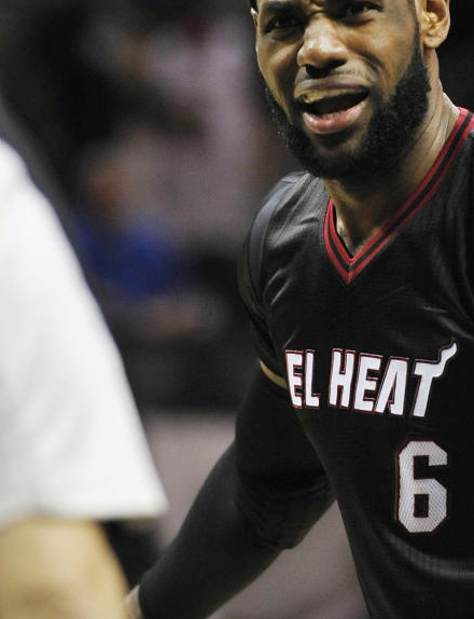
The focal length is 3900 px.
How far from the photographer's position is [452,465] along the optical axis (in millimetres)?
5947

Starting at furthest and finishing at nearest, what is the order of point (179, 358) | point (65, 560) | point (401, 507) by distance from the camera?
1. point (179, 358)
2. point (401, 507)
3. point (65, 560)

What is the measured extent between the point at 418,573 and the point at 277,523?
1.35 m

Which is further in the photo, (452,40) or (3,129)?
(452,40)

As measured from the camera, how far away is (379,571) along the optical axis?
20.2 ft

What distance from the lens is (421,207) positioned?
610cm

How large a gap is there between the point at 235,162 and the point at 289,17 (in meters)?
14.1

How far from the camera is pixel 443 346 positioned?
5.92 meters

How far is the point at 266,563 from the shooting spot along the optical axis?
7.44 m

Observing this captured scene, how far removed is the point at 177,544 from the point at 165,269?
11387 mm

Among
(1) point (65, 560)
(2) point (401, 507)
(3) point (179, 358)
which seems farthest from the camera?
(3) point (179, 358)

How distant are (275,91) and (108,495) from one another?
2.98m

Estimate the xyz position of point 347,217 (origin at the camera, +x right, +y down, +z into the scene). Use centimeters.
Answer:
(18, -15, 639)

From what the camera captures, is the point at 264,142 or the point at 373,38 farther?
the point at 264,142

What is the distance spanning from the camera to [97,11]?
2119 cm

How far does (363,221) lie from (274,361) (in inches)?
27.8

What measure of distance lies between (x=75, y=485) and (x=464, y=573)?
8.26 ft

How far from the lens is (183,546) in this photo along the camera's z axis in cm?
739

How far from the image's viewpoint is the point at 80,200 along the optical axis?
19291 millimetres

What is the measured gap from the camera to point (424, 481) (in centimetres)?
598

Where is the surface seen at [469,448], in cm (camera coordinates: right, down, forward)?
(35, 21, 590)

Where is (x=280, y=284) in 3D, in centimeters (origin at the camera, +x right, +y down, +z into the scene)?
(7, -4, 665)

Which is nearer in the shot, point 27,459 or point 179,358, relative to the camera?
point 27,459
